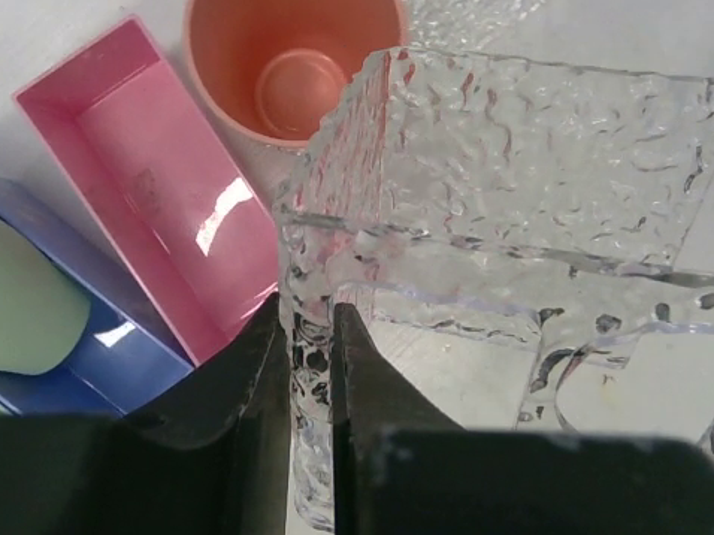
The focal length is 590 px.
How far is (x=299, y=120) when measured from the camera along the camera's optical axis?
1.140 feet

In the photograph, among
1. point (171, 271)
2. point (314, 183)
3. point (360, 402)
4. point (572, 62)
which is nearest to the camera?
point (360, 402)

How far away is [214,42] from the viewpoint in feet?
0.82

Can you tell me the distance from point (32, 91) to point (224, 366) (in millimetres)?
247

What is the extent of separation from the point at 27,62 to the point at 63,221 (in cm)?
9.9

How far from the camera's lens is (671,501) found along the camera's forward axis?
32mm

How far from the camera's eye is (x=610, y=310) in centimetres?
9.6

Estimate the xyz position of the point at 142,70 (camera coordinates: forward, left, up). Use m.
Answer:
(0.337, 0.127, 0.116)

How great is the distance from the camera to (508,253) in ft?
0.32

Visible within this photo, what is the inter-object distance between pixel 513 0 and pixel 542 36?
28 mm

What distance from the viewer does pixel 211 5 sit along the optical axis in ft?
0.76

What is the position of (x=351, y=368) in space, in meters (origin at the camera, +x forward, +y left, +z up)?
(0.097, 0.001, -0.016)

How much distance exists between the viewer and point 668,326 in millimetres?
95

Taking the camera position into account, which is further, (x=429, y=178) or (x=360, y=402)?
(x=429, y=178)

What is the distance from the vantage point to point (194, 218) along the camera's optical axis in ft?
1.15

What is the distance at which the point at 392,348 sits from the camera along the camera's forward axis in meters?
0.37

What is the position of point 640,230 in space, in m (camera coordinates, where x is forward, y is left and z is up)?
(0.164, -0.078, 0.010)

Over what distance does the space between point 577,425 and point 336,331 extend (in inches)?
12.57

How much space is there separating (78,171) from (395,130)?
7.87 inches

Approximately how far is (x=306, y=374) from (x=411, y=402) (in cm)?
4.0

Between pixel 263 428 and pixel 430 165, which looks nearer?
pixel 263 428

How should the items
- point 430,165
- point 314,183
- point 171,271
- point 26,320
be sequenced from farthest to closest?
point 171,271, point 26,320, point 430,165, point 314,183

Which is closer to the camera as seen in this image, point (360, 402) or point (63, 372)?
point (360, 402)
